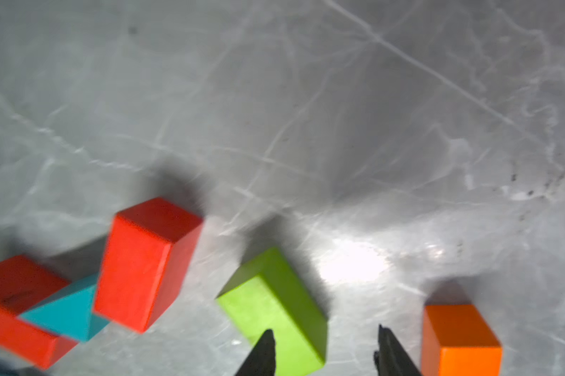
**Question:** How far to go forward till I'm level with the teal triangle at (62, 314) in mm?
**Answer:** 29 millimetres

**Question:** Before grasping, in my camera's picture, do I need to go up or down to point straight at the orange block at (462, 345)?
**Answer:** Down

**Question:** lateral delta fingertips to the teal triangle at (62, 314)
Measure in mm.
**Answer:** 140 millimetres to the left

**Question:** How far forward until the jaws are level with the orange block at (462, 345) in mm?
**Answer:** 16 millimetres

